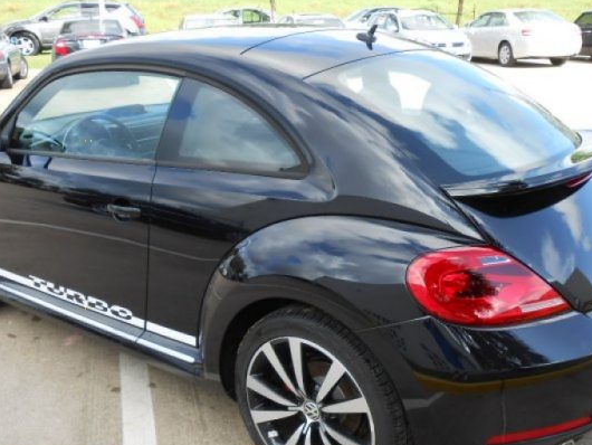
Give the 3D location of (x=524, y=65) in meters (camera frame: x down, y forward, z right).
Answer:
(-4.51, 20.30, 6.58)

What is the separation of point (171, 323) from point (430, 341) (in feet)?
4.00

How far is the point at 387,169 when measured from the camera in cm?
234

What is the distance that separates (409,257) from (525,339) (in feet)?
1.38

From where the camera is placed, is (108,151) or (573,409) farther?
(108,151)

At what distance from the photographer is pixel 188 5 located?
127ft

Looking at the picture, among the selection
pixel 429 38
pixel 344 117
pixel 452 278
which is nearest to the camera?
pixel 452 278

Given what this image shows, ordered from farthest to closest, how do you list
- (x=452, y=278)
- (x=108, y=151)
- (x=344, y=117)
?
(x=108, y=151) → (x=344, y=117) → (x=452, y=278)

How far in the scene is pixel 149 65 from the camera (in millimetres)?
3043

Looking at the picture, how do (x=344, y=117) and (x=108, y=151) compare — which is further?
(x=108, y=151)

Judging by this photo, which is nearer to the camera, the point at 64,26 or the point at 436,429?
the point at 436,429

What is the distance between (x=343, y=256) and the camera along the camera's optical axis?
89.0 inches

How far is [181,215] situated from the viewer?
2717 millimetres

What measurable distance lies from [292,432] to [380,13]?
18305 mm

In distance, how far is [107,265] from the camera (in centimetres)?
305

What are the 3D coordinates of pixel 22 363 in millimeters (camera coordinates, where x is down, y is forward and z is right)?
(732, 3611, -1414)

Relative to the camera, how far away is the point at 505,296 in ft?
6.90

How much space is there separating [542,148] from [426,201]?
0.77m

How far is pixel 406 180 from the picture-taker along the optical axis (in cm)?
230

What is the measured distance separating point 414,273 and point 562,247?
0.52m

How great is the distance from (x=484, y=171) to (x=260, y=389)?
113 centimetres

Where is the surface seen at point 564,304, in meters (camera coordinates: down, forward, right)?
(0.25, 2.16, 0.83)

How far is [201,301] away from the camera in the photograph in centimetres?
272
